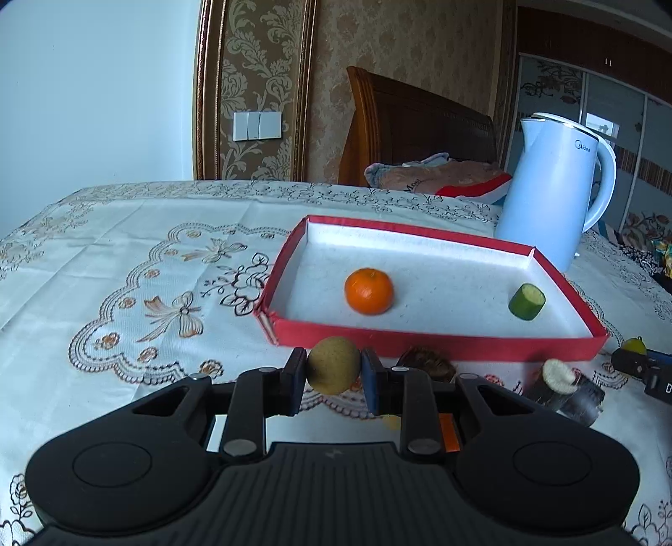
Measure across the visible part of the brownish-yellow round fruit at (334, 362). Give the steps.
Real size ≈ 2.7 cm
Edges: (334, 337), (334, 395)
Size in the image = 395 − 337 = 58 px
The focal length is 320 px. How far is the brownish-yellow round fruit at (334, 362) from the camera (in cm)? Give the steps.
Depth = focal length × real size ÷ size in the image = 320 × 2.7 ÷ 58 = 14.9 cm
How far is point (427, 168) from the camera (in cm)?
128.6
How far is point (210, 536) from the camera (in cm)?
3.4
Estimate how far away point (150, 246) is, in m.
0.35
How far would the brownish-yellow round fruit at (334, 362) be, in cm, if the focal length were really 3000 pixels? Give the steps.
Depth = focal length × real size ÷ size in the image = 3000 × 2.7 ÷ 58 = 139.7 cm
